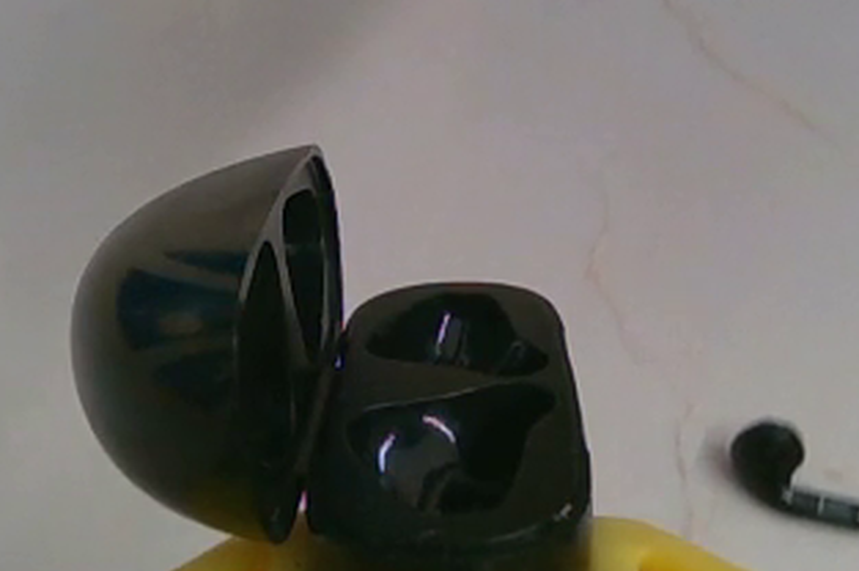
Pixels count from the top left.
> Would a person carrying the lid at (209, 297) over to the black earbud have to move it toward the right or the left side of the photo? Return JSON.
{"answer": "right"}
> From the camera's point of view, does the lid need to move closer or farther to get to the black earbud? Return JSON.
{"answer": "farther"}
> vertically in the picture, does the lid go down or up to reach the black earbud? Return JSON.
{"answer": "down"}
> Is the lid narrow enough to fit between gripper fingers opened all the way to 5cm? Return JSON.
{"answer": true}
